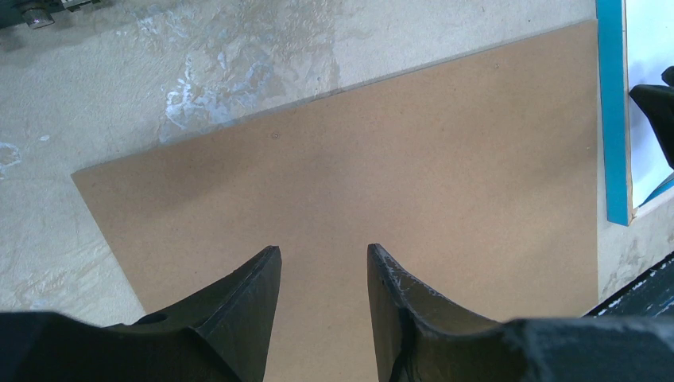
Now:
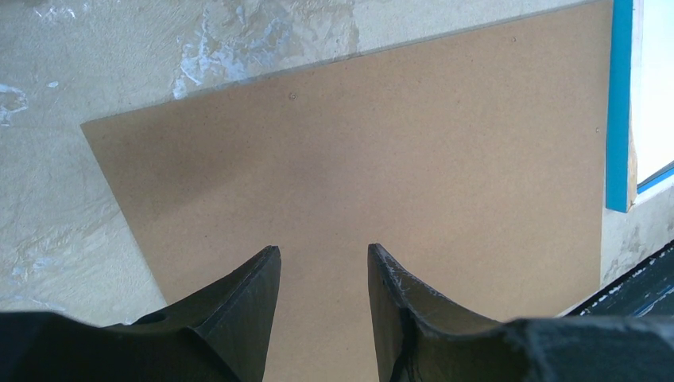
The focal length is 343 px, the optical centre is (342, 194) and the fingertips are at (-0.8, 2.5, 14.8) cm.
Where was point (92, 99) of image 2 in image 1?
[82, 149]
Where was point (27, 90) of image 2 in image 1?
[20, 145]
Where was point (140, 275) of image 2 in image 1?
[133, 311]
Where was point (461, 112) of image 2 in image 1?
[446, 140]
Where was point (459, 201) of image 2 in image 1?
[447, 226]
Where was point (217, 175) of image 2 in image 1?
[204, 214]
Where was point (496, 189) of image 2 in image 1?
[485, 211]
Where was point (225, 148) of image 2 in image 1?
[211, 188]
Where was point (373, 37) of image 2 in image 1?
[354, 72]
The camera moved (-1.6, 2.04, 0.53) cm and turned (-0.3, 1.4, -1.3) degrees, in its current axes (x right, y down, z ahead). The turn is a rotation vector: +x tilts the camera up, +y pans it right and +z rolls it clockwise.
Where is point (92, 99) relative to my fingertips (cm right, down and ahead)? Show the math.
In image 1: (82, 149)
Lens distortion: small
With the camera's turn undone = (82, 149) rotated by (0.3, -1.4, 1.3) degrees = (69, 140)
Shift in y = 140 - 99 = 41 px
Pixels from centre = 140 - 194 = -54 px
Depth = (focal length * move down - pixels from centre * move ahead) / shift = (343 * 2.04 - (-54) * 0.53) / 41 = (699.72 - (-28.62)) / 41 = 728.34 / 41 = 17.8 cm
Right of the camera = (x - centre x) * depth / focal length = (92 - 342) * 17.8 / 343 = -13.0 cm
Down from the camera = (y - centre y) * depth / focal length = (99 - 194) * 17.8 / 343 = -4.9 cm
From the fingertips = (right, down, depth) - fingertips = (-13.0, -4.9, 17.8) - (-0.8, 2.5, 14.8) = (-12.2, -7.4, 3.0) cm
Would the fingertips close on that exact spot? no
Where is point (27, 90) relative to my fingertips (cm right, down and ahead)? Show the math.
In image 1: (20, 145)
Lens distortion: small
With the camera's turn undone = (20, 145) rotated by (0.3, -1.4, 1.3) degrees = (5, 134)
Shift in y = 134 - 90 = 44 px
Pixels from centre = 134 - 194 = -60 px
Depth = (focal length * move down - pixels from centre * move ahead) / shift = (343 * 2.04 - (-60) * 0.53) / 44 = (699.72 - (-31.8)) / 44 = 731.52 / 44 = 16.6 cm
Right of the camera ≈ -15.4 cm
Down from the camera ≈ -5.1 cm
From the fingertips = (right, down, depth) - fingertips = (-15.4, -5.1, 16.6) - (-0.8, 2.5, 14.8) = (-14.6, -7.6, 1.8) cm
Would the fingertips close on that exact spot? no
